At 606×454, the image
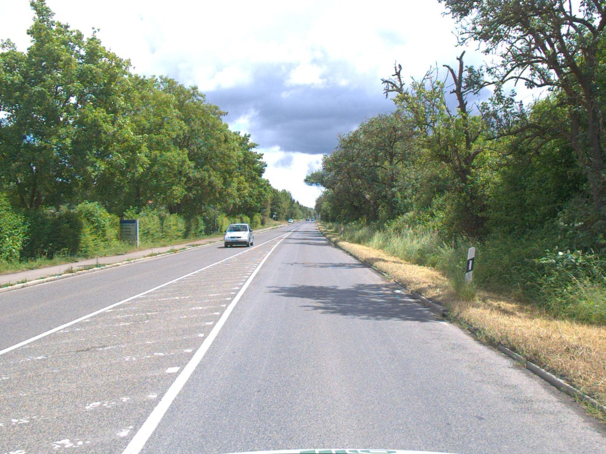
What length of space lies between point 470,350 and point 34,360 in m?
5.11

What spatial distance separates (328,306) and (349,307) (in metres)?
0.38

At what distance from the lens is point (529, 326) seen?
8.23 metres

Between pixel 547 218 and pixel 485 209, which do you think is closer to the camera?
pixel 547 218

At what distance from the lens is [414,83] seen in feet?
71.8

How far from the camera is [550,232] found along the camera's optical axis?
14.5m

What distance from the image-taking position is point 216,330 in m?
8.72

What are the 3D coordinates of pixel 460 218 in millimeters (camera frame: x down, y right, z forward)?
(-310, 5651, 21822)

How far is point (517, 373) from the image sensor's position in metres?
6.45

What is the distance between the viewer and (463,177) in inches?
877

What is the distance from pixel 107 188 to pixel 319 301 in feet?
63.8

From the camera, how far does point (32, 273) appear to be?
2079 centimetres

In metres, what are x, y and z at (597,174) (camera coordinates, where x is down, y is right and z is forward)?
(-1.00, 5.94, 12.22)

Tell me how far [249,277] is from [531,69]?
8884 mm

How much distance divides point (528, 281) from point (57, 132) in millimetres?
18805

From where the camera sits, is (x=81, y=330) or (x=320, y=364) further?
(x=81, y=330)

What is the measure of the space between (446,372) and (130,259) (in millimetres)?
23659

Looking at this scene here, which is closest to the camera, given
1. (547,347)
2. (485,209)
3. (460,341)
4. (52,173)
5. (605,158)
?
(547,347)

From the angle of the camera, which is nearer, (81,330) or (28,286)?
(81,330)

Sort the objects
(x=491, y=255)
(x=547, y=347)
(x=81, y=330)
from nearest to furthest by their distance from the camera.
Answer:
(x=547, y=347) → (x=81, y=330) → (x=491, y=255)

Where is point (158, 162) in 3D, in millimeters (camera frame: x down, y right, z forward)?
(-4442, -10372, 43990)

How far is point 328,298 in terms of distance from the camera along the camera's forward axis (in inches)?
497

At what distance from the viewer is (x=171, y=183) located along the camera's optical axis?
150 feet
